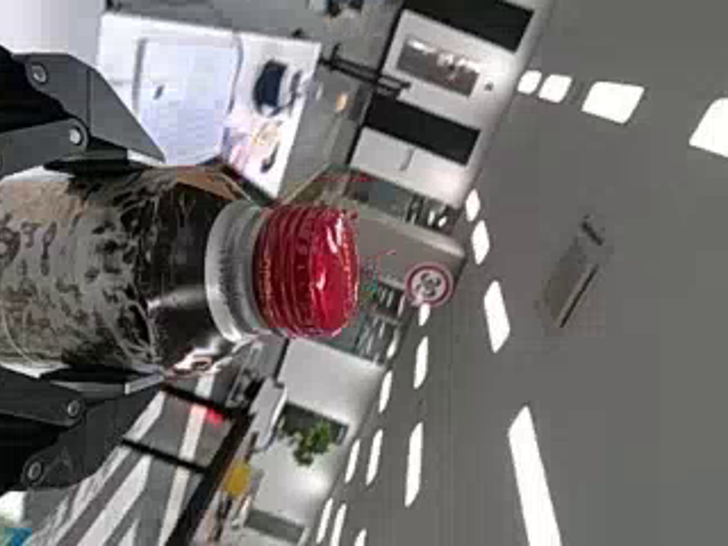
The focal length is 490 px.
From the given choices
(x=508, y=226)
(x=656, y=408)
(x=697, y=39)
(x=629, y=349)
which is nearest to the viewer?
(x=656, y=408)

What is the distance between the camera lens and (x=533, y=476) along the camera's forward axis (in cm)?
328.3

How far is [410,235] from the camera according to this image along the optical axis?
7917mm

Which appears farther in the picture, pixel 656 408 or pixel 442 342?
pixel 442 342

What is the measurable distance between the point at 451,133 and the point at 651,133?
21.796 ft

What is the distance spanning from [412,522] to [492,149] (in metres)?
6.978

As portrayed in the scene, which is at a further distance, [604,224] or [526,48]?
[526,48]

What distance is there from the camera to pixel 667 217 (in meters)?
2.902

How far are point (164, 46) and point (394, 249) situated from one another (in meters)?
7.291

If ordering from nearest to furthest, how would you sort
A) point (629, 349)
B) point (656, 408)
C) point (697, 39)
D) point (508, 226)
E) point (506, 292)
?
point (656, 408) < point (629, 349) < point (697, 39) < point (506, 292) < point (508, 226)

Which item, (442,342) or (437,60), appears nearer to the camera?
(442,342)

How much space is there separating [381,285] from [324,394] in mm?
2594

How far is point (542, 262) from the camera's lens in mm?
4657

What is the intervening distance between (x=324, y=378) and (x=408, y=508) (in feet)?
15.048

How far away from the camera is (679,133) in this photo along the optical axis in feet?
10.286

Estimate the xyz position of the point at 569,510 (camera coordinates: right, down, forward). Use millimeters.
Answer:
(1177, 1363, 2788)

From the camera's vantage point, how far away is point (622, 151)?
12.769 feet

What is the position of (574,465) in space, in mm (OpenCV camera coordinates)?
(1244, 1140, 2887)

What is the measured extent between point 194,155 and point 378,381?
9398 mm

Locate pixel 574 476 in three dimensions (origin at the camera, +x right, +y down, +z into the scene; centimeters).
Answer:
(122.6, 119.0, 284.5)

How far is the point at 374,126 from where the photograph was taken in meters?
10.083

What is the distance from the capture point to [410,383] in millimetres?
8077

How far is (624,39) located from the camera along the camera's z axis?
4.801m
